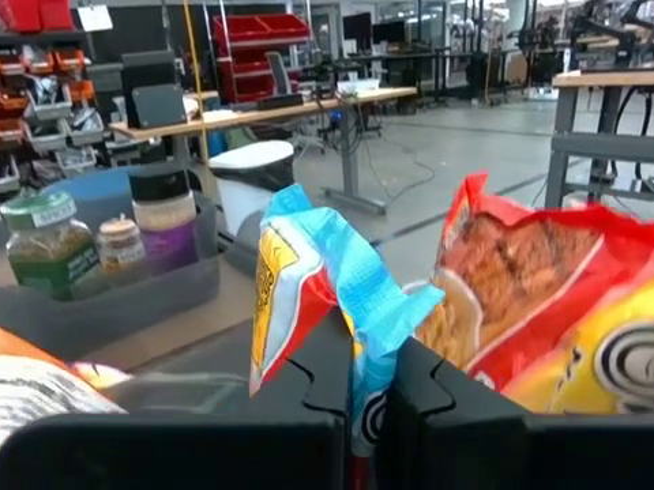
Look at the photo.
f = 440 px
After rotating the image 180 degrees, does the spice jar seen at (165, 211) appear to the left of the packet seen at (586, 311)?
=> no
To push the spice jar away from the packet seen at (586, 311), which side of the spice jar does my hand go on, left or right, from the camera's view?
=> right
If a lamp at the camera lit two equally pale objects, which would get more light, the spice jar or the packet seen at (586, 311)?
=> the packet
Would a depth camera at this viewpoint give the packet seen at (586, 311) a lesser depth reading than the spice jar?
=> yes
